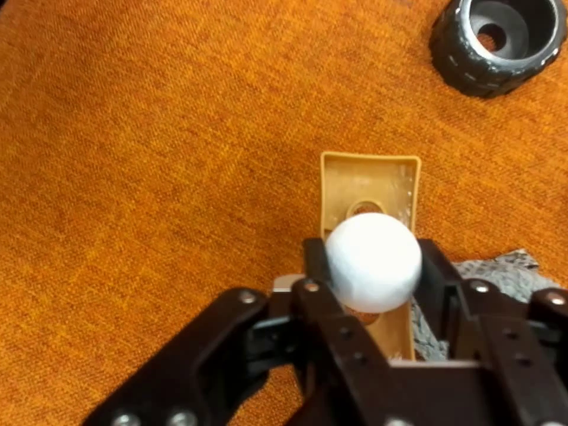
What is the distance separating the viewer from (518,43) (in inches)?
9.05

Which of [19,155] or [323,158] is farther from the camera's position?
[19,155]

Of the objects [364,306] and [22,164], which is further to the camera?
[22,164]

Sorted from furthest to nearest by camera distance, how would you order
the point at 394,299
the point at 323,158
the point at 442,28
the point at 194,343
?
1. the point at 442,28
2. the point at 323,158
3. the point at 394,299
4. the point at 194,343

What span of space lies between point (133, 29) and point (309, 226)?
147mm

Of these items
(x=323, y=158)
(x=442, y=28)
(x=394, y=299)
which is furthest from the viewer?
(x=442, y=28)

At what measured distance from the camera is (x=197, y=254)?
0.230 metres

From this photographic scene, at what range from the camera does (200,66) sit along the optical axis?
241 mm

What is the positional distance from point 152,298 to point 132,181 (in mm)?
63

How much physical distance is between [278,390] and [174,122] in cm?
15.2

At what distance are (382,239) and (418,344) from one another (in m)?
0.087

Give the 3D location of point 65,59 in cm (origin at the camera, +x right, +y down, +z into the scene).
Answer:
(-12.0, -8.5, 24.3)

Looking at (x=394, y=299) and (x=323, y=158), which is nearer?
(x=394, y=299)

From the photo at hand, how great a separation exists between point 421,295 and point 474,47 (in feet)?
0.426

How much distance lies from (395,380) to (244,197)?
16.4 centimetres

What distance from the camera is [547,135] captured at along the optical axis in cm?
23.7

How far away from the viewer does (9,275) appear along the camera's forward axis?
0.754 ft

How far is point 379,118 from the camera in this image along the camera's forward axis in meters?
0.237

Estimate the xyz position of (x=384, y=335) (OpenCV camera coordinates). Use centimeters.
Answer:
(4.2, 5.1, 17.9)

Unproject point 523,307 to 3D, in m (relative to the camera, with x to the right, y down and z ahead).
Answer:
(0.068, 0.027, 0.123)

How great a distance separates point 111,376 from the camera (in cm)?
22.3

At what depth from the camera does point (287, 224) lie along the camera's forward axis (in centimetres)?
23.2

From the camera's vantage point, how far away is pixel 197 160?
0.772 ft
